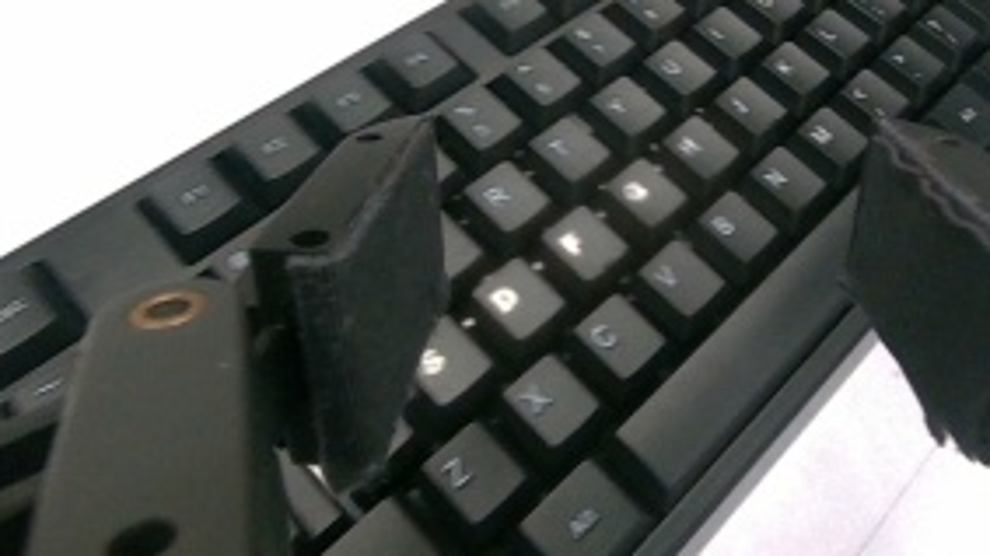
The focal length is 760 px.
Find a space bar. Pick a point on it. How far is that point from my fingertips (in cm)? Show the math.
Where the fingertips would meet: at (631, 211), depth ≈ 10.8 cm
Space bar: at (676, 431), depth ≈ 14.2 cm
Forward = object depth − fingertip depth = 14.2 − 10.8 = 3.4 cm
Right of the fingertips ≈ 1.0 cm
Down from the fingertips ≈ 4.0 cm
Distance = √(forward² + right² + down²) = √(3.4² + 1.0² + 4.0²) = 5.3 cm
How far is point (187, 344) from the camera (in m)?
0.070
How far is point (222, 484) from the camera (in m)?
0.056
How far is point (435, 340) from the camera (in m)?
0.142
